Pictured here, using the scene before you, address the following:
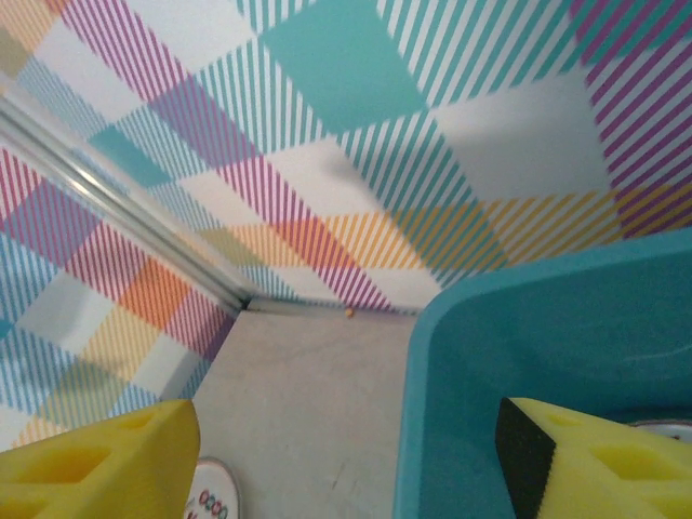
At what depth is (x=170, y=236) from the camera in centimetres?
66.2

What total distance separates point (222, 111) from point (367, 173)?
135 millimetres

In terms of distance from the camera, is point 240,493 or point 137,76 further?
point 240,493

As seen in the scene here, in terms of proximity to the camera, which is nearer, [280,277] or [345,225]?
[345,225]

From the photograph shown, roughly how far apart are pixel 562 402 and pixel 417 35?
0.28 metres

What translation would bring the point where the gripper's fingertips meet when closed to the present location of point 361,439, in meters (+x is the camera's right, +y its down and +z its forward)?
(0.020, 0.153, 0.353)

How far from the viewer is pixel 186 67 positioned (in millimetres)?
333

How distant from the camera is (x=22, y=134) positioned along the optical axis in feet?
1.73

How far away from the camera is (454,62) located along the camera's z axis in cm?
23.7

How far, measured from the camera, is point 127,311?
0.64 m

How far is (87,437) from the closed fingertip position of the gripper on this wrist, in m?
0.05

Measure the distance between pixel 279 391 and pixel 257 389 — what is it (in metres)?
0.04

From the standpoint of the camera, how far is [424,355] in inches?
9.64

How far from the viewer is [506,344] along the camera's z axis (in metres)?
0.27

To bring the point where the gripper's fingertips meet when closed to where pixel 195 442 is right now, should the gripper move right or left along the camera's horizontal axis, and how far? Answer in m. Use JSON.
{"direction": "left", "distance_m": 0.033}

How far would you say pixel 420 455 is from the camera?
8.33 inches

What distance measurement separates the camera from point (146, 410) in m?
0.08

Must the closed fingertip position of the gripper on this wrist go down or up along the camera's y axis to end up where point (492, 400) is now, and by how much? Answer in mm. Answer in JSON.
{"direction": "down", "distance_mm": 60}

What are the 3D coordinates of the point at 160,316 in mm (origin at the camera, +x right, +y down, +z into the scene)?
(-290, 89, 682)

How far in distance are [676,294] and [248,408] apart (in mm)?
498

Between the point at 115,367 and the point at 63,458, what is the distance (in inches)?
25.38

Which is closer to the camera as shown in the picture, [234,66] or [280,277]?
[234,66]

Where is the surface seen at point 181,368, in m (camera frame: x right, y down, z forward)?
(-0.268, 0.180, 0.709)

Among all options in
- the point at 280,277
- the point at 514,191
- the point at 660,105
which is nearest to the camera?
the point at 660,105

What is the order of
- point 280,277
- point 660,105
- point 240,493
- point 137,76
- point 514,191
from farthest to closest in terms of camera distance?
point 280,277 > point 240,493 > point 137,76 > point 514,191 > point 660,105

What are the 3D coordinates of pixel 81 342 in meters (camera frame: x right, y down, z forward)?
(-0.368, 0.115, 0.598)

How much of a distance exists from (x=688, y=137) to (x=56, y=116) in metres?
0.59
